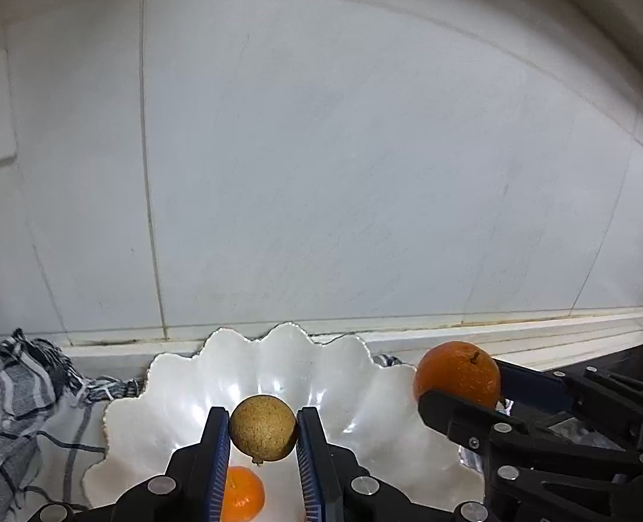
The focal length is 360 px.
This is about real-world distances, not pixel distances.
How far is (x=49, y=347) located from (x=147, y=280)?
0.130 meters

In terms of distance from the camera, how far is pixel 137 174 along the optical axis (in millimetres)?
243

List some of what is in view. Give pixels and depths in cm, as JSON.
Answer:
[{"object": "checked cloth", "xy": [42, 389], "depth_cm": 23.9}, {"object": "white scalloped bowl", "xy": [266, 349], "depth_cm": 32.1}, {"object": "small round tan-brown fruit", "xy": [263, 428], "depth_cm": 10.0}]

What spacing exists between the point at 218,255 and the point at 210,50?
0.168 meters

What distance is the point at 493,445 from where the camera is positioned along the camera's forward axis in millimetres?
104

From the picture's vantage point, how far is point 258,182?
0.906 feet

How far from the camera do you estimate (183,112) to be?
9.17 inches

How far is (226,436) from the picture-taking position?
97mm

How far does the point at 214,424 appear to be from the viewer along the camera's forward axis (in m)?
0.098

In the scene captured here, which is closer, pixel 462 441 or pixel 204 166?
pixel 462 441

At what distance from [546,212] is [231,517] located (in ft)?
1.453

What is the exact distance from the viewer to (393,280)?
361 mm

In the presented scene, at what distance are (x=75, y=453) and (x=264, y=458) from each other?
0.259 metres

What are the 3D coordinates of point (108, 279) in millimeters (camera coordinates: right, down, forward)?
(-184, 11, 277)

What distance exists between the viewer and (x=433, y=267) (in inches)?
14.44

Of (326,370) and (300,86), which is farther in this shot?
(326,370)

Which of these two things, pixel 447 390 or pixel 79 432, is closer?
pixel 447 390

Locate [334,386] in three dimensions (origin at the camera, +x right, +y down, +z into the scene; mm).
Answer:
(14, 116, 325)
